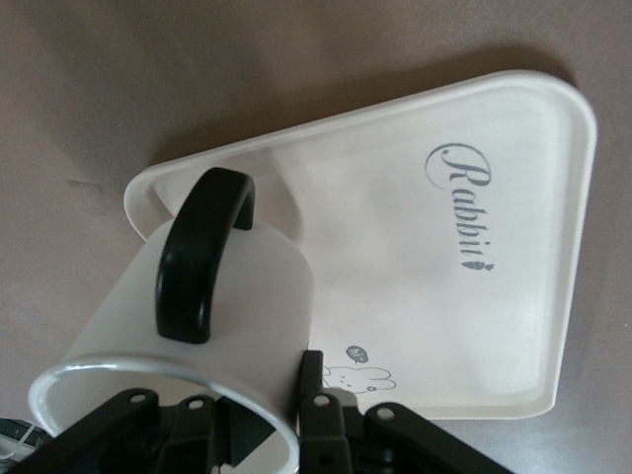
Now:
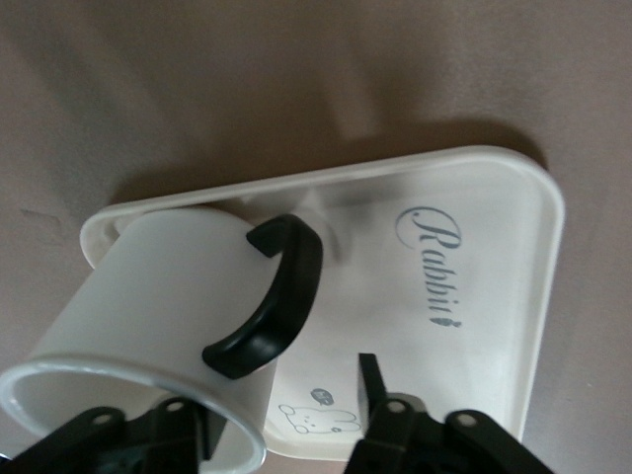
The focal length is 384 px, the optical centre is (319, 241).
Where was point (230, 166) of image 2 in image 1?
[262, 117]
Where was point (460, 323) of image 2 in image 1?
[492, 265]
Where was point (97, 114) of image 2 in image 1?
[134, 74]
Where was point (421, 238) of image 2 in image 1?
[451, 177]
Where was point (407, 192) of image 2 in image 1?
[436, 128]
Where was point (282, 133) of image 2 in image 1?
[311, 78]
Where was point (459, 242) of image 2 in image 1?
[489, 178]
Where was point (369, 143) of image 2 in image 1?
[397, 81]
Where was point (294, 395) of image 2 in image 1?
[330, 354]
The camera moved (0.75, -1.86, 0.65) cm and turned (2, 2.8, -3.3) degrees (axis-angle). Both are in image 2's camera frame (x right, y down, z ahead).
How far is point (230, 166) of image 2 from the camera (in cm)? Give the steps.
In image 1: (262, 117)
Lens distortion: small
Corrected for the turn = (262, 117) rotated by (-2, -2.8, 3.3) degrees = (250, 127)
Parallax in y = 127 - 166 = -39 px
Pixels from centre = 127 - 241 = -114 px
Depth = (focal length * move down - pixels from centre * move ahead) / parallax = (384 * (-1.86) - (-114) * 0.65) / (-39) = (-714.24 - (-74.1)) / (-39) = -640.14 / (-39) = 16.4 cm
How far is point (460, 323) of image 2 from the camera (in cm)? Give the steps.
In image 1: (492, 265)
Lens distortion: small
Corrected for the turn = (492, 265) rotated by (-2, -2.8, 3.3) degrees = (468, 287)
Parallax in y = 287 - 323 = -36 px
Pixels from centre = 287 - 241 = 46 px
Depth = (focal length * move down - pixels from centre * move ahead) / parallax = (384 * (-1.86) - 46 * 0.65) / (-36) = (-714.24 - 29.9) / (-36) = -744.14 / (-36) = 20.7 cm
